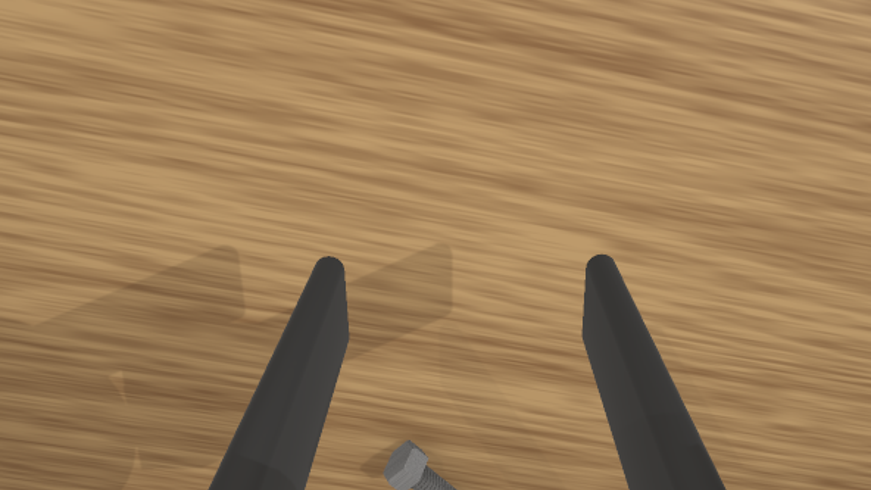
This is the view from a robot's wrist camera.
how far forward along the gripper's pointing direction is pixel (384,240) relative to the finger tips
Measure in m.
about 0.039 m
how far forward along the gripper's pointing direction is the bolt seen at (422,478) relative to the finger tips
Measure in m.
about 0.031 m
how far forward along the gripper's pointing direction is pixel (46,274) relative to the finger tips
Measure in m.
about 0.038 m
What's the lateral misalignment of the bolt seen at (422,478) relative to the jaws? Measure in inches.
left: 0.5 in
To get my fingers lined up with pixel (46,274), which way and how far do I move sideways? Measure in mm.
left: 118 mm
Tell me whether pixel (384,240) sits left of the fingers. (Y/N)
Y
